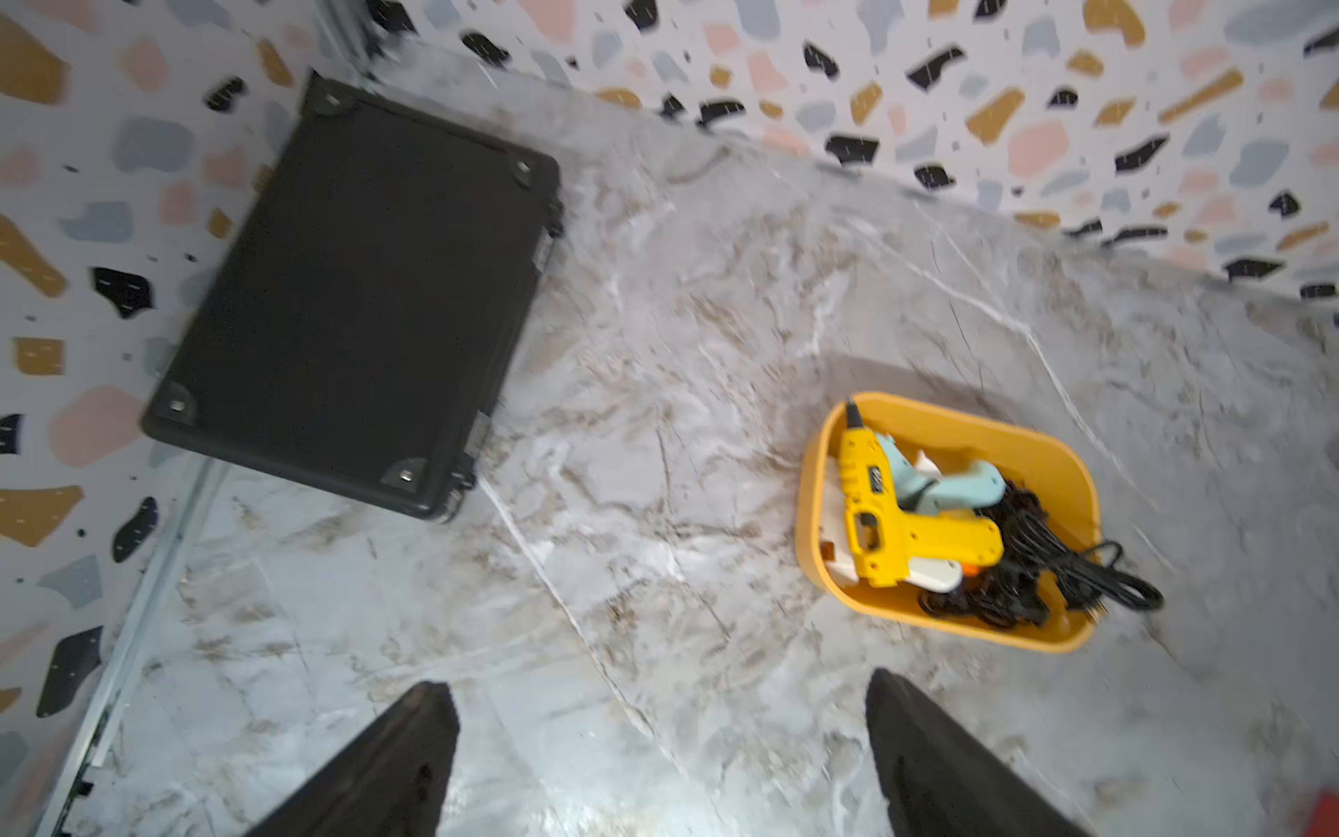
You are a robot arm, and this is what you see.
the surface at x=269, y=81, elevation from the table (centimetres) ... 3.4
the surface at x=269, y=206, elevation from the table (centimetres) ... 6.6
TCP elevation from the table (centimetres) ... 30.4
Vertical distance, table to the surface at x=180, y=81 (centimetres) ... 8.5
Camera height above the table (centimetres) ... 40.8
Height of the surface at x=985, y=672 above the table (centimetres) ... 0.0
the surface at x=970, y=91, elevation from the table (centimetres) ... 9.0
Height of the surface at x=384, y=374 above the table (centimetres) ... 6.0
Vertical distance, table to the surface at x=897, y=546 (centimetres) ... 8.2
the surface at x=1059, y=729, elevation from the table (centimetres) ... 0.0
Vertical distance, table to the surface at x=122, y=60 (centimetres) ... 11.6
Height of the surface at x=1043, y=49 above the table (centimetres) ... 13.3
